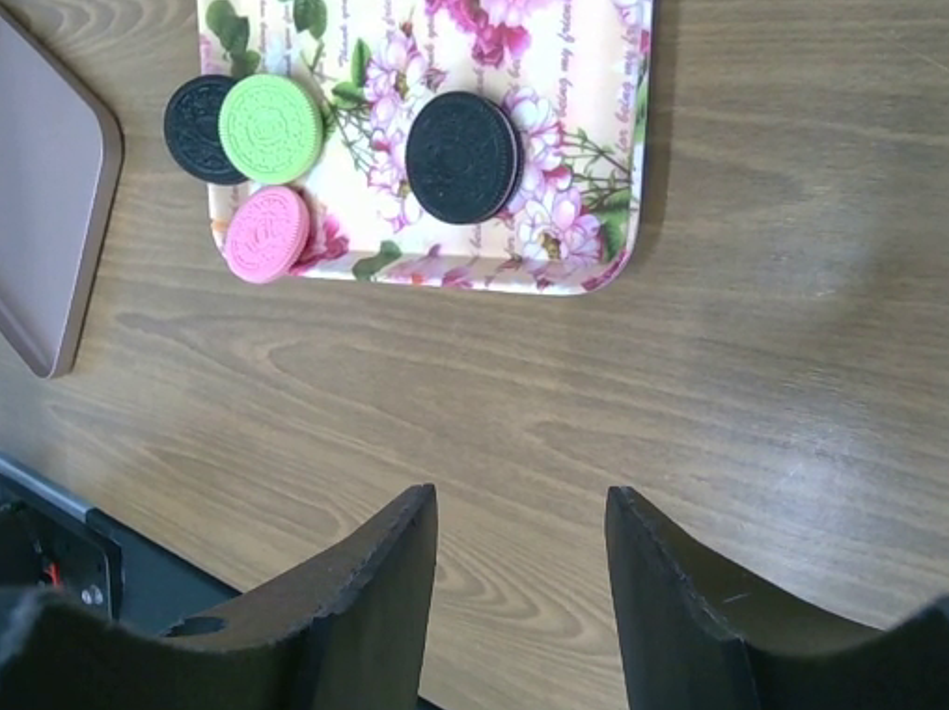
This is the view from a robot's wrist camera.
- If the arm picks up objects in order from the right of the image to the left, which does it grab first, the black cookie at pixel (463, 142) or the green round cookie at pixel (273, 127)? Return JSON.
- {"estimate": "the black cookie"}
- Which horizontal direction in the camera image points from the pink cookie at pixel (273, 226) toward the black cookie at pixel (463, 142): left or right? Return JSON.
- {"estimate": "right"}
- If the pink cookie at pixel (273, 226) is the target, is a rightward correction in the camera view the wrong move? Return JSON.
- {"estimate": "yes"}
